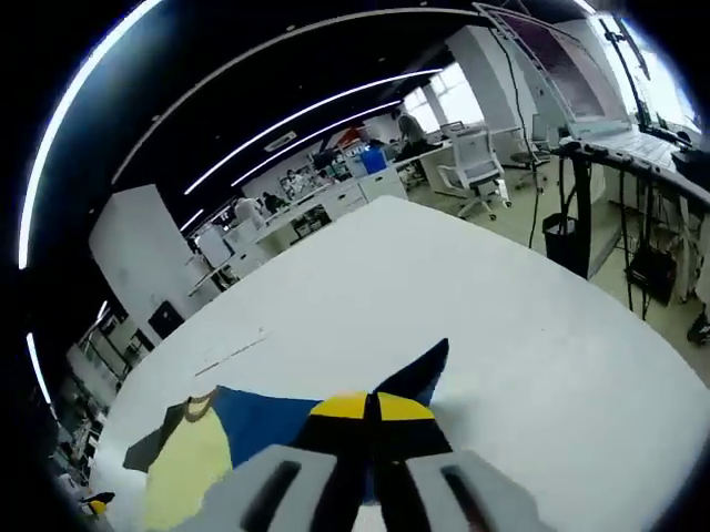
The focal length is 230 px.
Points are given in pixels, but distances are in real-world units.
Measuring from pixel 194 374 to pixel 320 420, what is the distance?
59.0cm

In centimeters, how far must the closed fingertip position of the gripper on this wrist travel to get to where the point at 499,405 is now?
11.0

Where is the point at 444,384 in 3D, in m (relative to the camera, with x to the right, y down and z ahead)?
(0.072, 0.095, 0.196)

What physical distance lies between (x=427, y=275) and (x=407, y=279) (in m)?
0.033

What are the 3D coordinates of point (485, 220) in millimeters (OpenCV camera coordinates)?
(1162, -619, 2046)

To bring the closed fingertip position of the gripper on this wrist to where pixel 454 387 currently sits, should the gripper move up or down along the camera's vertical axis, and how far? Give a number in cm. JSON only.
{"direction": "down", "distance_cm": 4.0}

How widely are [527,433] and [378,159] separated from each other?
8.169 ft

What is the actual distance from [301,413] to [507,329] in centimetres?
24.7

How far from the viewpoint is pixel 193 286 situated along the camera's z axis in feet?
6.963

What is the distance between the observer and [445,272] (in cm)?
33.5

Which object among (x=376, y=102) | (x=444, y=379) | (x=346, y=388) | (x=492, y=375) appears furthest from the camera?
(x=376, y=102)

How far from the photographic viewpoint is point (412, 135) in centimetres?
378.2

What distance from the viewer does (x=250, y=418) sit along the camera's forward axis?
0.253m

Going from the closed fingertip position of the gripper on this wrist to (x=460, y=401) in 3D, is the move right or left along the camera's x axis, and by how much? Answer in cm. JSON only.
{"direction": "right", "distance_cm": 7.0}

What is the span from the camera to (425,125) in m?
4.758

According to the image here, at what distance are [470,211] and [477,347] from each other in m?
2.502

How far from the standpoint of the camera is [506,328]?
208 mm

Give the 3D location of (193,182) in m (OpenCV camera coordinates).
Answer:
(-3.753, -2.168, 3.663)

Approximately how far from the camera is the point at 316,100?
145.14 inches

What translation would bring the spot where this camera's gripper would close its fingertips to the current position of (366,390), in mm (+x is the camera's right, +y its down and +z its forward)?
(-12, 60, 104)

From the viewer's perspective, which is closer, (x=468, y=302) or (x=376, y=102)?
(x=468, y=302)

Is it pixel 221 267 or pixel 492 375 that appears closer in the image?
pixel 492 375

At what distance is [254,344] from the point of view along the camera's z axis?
42.7cm

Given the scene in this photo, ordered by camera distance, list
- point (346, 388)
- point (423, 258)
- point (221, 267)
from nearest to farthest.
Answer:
point (346, 388) < point (423, 258) < point (221, 267)

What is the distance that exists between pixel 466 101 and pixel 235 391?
5164mm

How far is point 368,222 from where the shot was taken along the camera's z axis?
0.747m

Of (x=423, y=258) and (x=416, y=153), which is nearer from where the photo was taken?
(x=423, y=258)
